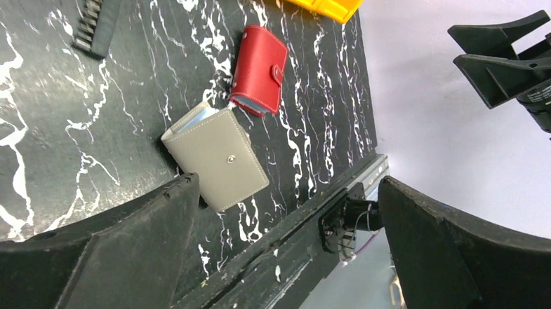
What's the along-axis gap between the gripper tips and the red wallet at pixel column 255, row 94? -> 0.211 m
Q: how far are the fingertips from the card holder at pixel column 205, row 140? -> 0.185 m
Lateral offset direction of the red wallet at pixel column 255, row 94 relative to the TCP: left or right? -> left
